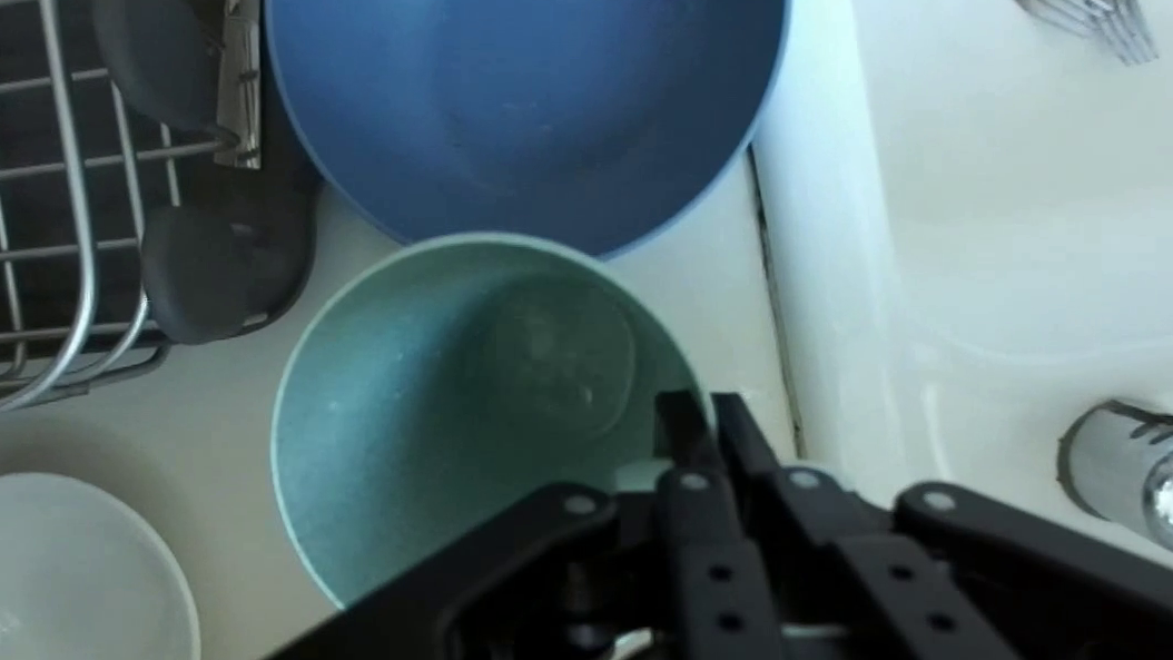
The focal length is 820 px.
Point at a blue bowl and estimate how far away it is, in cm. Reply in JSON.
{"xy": [522, 87], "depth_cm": 32.7}
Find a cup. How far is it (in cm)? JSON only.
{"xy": [403, 399], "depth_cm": 22.0}
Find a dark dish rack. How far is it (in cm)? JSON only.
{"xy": [2, 165], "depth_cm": 30.9}
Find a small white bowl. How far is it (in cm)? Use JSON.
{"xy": [52, 619], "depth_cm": 37.5}
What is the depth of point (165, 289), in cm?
21.3
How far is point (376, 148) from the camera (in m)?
0.298
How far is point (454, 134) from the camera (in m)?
0.328
